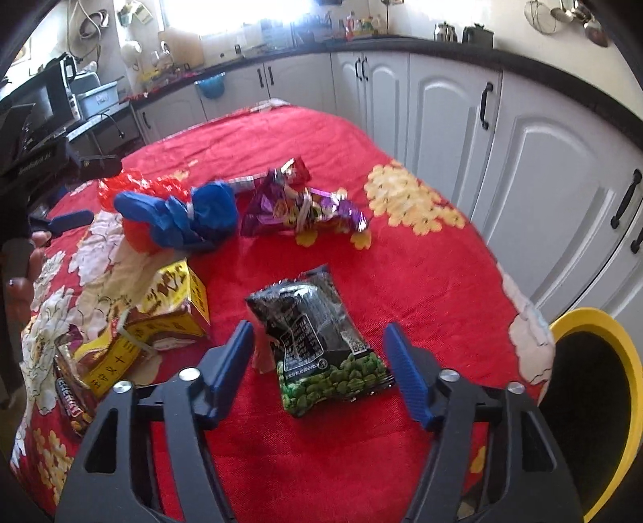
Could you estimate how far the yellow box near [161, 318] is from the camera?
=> 10.5 cm
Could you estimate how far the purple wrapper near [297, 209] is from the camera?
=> 16.5 cm
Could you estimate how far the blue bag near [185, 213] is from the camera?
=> 15.2 cm
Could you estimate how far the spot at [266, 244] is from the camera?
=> 17.7 cm
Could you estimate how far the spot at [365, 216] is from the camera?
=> 17.8 cm
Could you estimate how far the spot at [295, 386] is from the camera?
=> 9.1 cm
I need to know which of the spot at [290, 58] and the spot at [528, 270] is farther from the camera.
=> The spot at [290, 58]
